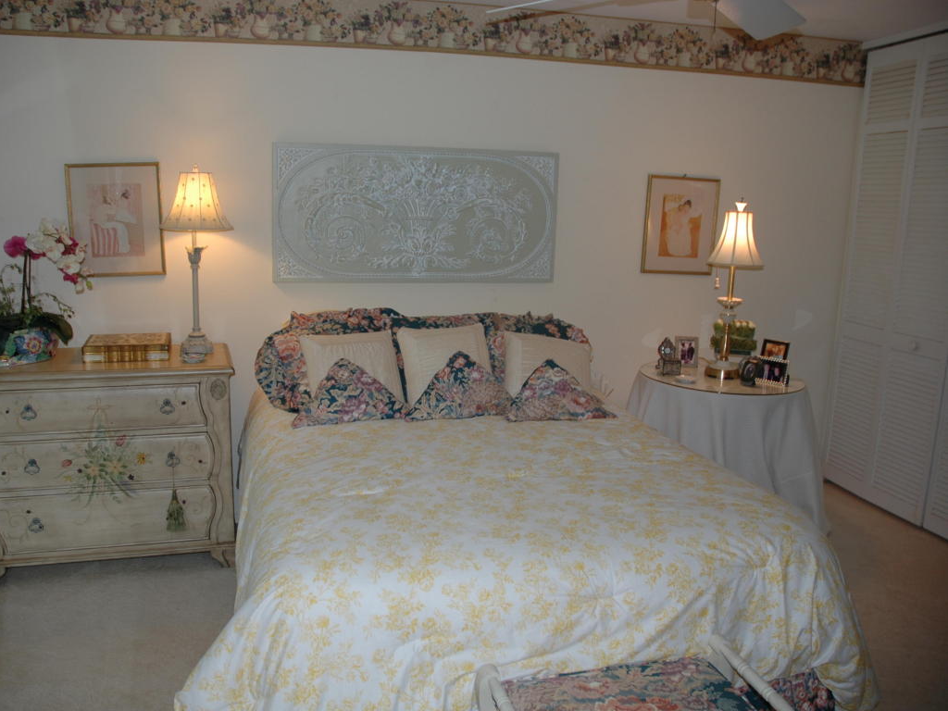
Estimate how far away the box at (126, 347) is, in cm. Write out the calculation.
Opposite edges: (81, 349), (171, 346)
True size ≈ 37.9 cm
Apparent size = sqrt((171 - 81)^2 + (349 - 346)^2) = 90 px
Focal length ≈ 800 px
Depth = focal length * true size / apparent size = 800 * 37.9 / 90 = 336.9 cm
